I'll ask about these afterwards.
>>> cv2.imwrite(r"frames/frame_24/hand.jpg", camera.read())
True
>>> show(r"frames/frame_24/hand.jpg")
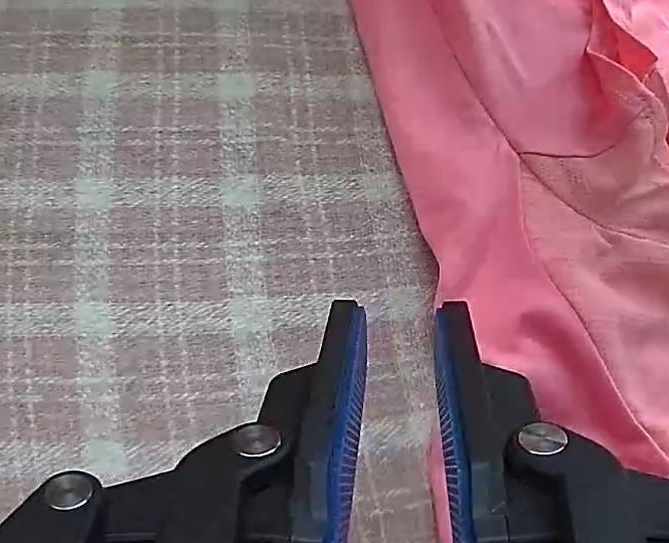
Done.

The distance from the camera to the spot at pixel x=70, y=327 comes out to 16.0cm.
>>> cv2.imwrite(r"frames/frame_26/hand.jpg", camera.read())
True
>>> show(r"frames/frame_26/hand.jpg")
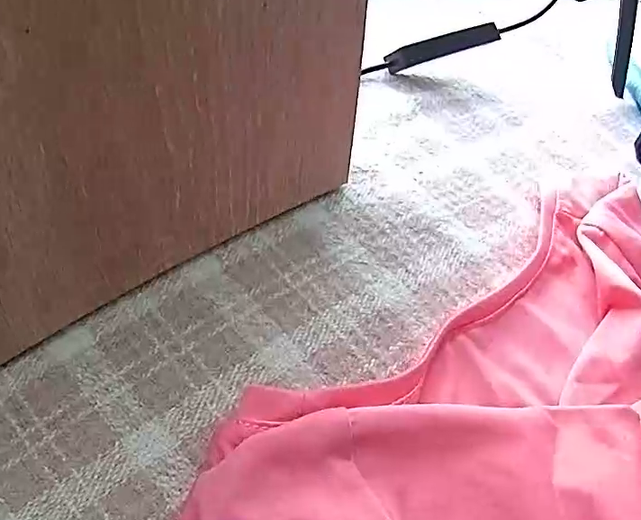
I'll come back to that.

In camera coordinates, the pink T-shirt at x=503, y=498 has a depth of 13.7cm.
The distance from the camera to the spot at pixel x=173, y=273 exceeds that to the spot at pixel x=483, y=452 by 3.0cm.
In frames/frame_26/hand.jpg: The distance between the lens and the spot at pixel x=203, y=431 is 14.5cm.
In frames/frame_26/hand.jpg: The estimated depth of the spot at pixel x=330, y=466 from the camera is 13.3cm.
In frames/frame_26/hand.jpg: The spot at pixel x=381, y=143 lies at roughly 24.6cm from the camera.
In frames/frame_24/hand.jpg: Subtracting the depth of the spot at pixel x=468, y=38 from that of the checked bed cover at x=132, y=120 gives -2.8cm.
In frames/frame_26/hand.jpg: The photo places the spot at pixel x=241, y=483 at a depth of 12.5cm.
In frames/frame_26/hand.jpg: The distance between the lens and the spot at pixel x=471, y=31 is 28.8cm.
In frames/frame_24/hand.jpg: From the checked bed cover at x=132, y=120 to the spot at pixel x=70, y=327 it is 6.6cm.
